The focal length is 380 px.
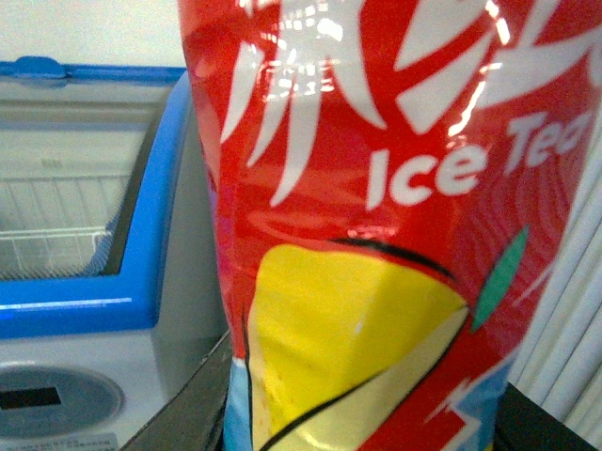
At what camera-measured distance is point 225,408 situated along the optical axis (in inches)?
2.65

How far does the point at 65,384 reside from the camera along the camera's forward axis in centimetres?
28.0

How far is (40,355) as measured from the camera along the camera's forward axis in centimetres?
26.5

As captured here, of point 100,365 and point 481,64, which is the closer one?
point 481,64

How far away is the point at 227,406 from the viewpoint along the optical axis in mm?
68

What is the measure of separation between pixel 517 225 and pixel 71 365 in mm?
310

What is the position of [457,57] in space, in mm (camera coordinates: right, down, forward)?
(23, -25, 54)

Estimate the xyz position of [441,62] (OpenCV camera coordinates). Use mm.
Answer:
(20, -24, 54)

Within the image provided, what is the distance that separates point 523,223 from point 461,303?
1.8 centimetres

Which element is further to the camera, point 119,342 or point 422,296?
point 119,342

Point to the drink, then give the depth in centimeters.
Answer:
(376, 283), 5.7 centimeters

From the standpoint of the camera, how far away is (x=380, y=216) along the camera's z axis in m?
0.057

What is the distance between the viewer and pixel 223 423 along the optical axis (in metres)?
0.066

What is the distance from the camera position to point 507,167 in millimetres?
59

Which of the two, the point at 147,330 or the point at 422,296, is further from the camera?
the point at 147,330

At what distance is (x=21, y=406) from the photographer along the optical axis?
11.25 inches

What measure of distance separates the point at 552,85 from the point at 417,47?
0.076ft

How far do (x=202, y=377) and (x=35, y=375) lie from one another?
0.277 meters
